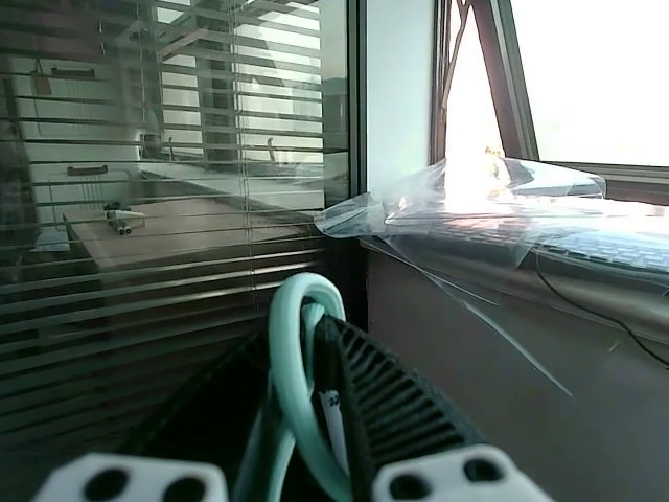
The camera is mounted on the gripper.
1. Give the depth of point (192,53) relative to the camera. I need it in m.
0.563 m
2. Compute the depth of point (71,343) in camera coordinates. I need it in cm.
55.7 cm
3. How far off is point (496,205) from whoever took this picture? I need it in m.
0.623 m
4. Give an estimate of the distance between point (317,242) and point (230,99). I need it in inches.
9.5 in
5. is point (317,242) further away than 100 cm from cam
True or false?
False
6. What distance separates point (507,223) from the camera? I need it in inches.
22.0 in
